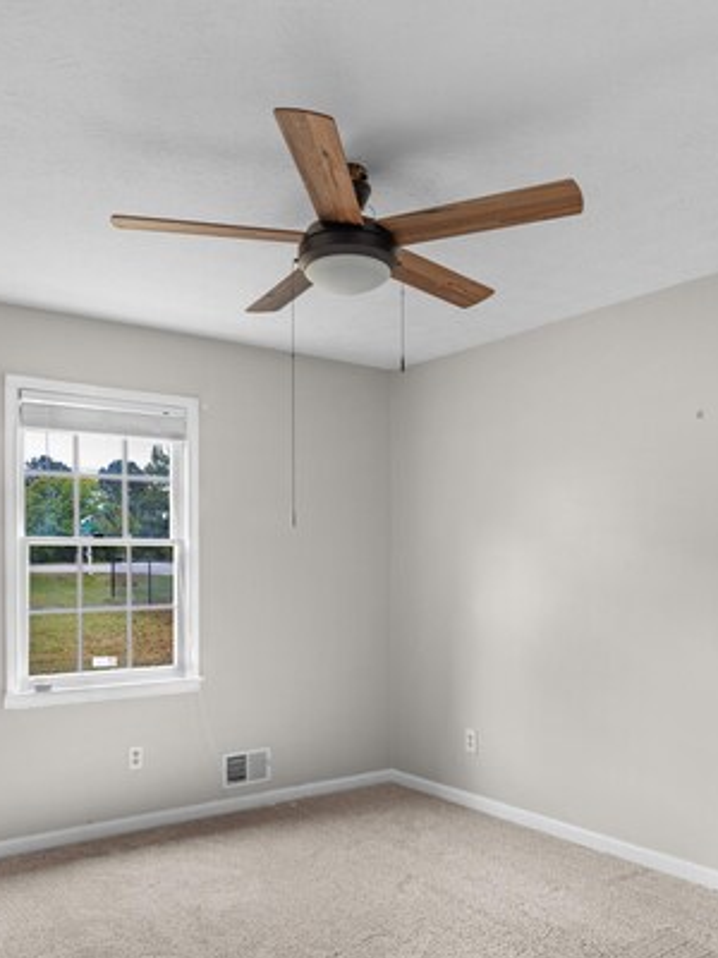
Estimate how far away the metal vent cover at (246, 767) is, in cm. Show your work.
Opposite edges: (222, 767), (270, 767)
Physical size ≈ 26.8 cm
Apparent size = 270 - 222 = 48 px
Focal length ≈ 840 px
Depth = focal length · physical size / apparent size = 840 · 26.8 / 48 = 469.0 cm
